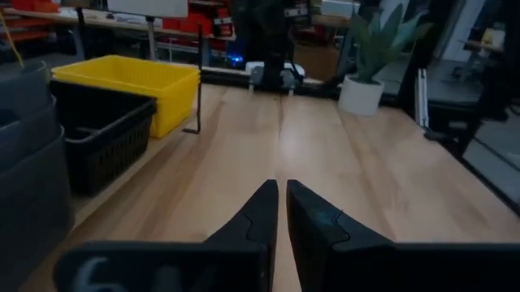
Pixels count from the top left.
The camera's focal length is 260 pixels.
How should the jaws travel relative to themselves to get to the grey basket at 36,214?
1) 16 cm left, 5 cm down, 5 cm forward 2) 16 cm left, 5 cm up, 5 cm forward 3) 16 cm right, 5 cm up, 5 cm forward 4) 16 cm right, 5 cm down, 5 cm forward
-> 1
